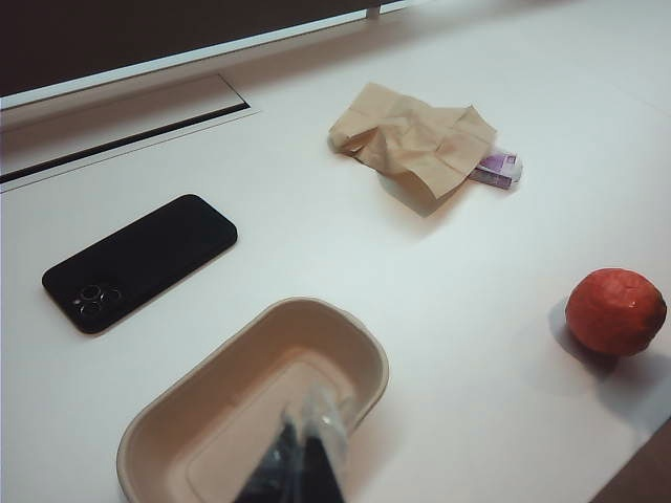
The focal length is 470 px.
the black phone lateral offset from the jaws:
left: 20.1 cm
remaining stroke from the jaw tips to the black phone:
29.7 cm
